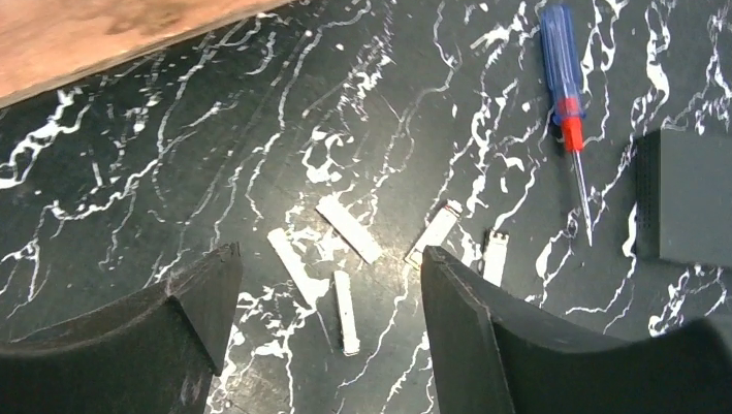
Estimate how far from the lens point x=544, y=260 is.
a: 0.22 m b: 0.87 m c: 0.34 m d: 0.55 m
c: 0.34 m

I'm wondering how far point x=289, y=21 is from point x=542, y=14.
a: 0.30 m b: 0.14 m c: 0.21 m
c: 0.21 m

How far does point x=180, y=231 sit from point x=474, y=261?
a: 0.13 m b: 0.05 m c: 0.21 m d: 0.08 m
c: 0.21 m

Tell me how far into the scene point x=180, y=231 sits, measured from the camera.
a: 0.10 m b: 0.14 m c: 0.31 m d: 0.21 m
c: 0.31 m

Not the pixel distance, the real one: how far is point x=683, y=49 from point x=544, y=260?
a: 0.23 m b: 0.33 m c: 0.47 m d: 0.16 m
a: 0.23 m

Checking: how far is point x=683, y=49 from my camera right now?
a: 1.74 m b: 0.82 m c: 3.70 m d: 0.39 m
d: 0.39 m

